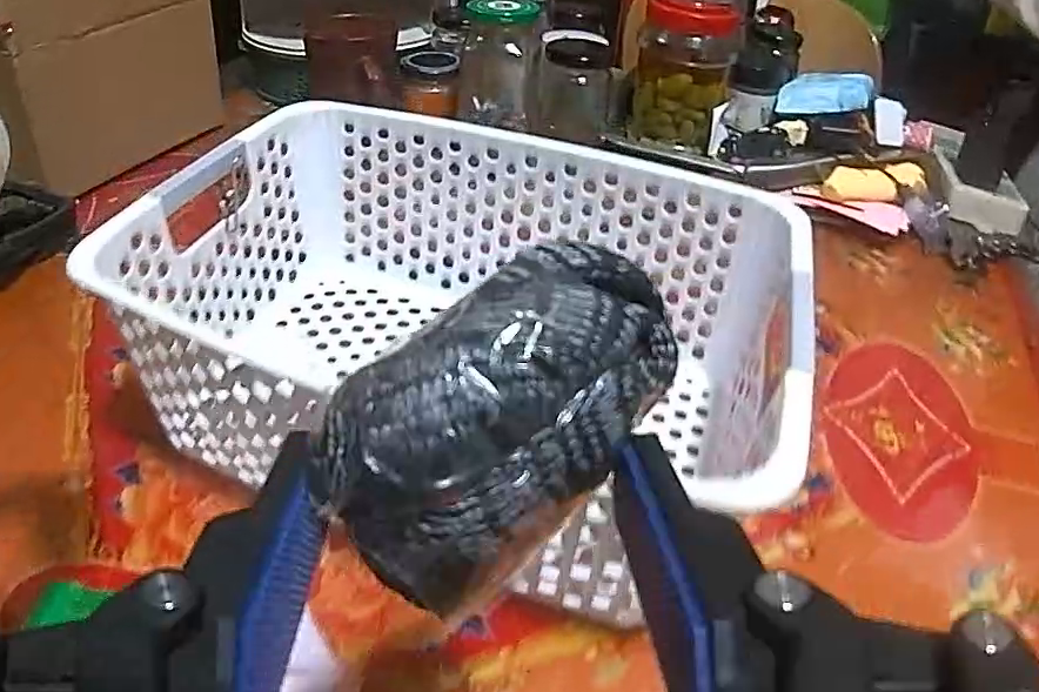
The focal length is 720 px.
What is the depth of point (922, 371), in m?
0.415
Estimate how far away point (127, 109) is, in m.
0.573
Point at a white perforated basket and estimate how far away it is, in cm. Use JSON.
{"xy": [333, 226], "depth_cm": 45.9}
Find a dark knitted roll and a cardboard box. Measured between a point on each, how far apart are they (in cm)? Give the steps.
Dark knitted roll: at (463, 443), depth ~ 9.7 cm
Cardboard box: at (98, 56), depth ~ 52.7 cm
Offset across the image ~ 36.4 cm
Depth offset = 52.7 - 9.7 = 43.0 cm
Straight-line distance = sqrt(offset across the image**2 + depth offset**2) = sqrt(36.4**2 + 43.0**2) = 56.3 cm
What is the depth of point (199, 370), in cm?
26.8
